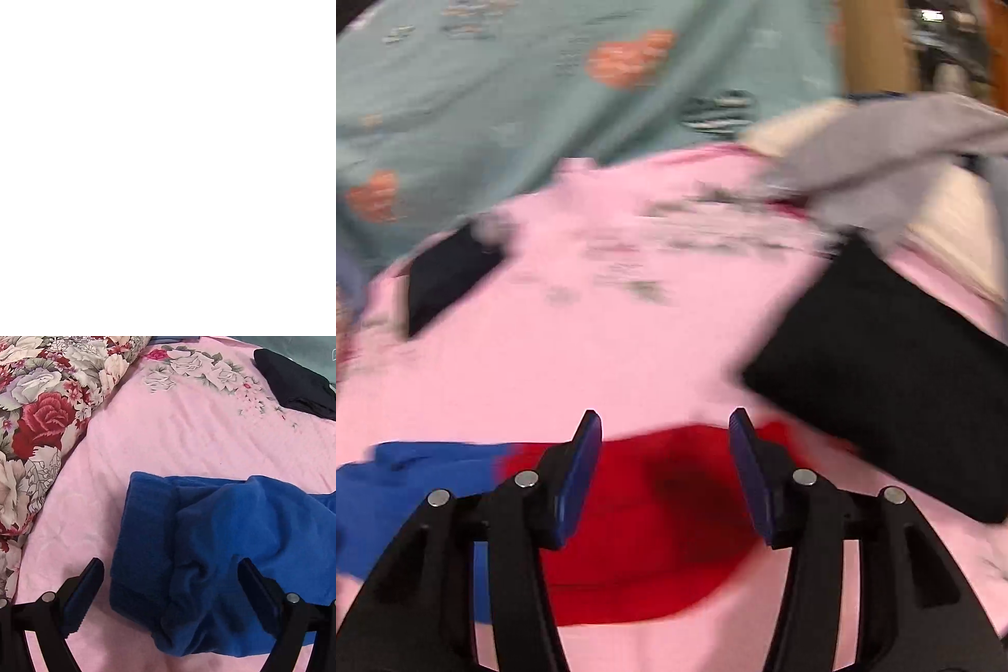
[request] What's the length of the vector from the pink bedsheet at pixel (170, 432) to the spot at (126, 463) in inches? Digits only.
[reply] 2.8
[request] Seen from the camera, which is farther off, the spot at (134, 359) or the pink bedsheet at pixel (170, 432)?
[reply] spot at (134, 359)
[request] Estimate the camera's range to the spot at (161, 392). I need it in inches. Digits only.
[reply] 9.8
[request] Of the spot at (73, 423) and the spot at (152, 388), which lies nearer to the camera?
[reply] spot at (73, 423)
